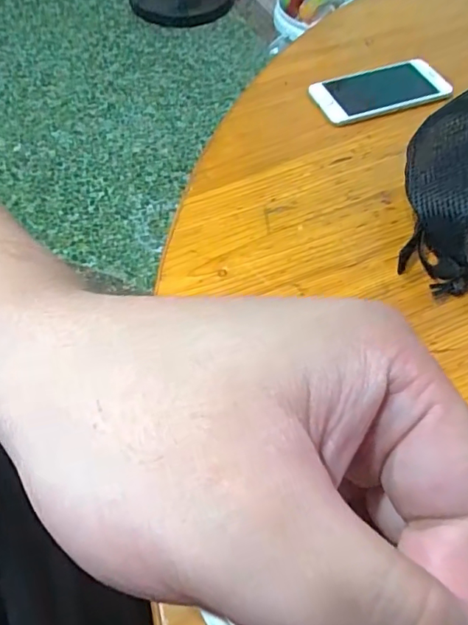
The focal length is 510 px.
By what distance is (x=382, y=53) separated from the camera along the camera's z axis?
22.19 inches

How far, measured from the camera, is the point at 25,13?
2119 millimetres

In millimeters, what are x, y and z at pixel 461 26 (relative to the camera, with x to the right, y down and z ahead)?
(255, -320, 582)

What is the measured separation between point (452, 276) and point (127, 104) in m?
1.599

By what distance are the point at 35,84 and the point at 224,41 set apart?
68.0cm

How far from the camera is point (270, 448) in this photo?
0.304ft

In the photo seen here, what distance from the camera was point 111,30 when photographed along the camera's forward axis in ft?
6.769

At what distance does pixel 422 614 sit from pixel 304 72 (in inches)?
21.60

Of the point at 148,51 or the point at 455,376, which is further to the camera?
the point at 148,51

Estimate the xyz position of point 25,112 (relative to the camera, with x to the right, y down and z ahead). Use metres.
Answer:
(-0.691, -0.662, 1.713)

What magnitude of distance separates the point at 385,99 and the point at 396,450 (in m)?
0.469

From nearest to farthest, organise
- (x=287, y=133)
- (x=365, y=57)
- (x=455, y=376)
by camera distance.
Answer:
(x=455, y=376)
(x=287, y=133)
(x=365, y=57)

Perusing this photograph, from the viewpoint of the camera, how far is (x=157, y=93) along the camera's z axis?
175.6 centimetres

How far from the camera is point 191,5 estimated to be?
73.90 inches

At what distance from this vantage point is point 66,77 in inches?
71.48

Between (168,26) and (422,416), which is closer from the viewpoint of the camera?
(422,416)

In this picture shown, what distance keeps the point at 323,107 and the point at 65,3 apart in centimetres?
207.6

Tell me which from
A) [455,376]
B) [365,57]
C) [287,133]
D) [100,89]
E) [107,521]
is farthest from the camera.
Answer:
[100,89]

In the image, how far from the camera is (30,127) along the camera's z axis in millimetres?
1705

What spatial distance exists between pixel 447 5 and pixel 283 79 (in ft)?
0.767

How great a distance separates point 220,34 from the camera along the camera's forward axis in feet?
6.189

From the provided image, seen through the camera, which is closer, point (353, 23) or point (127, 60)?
point (353, 23)

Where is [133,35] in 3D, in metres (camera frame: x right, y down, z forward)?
(-0.375, -1.027, 1.927)
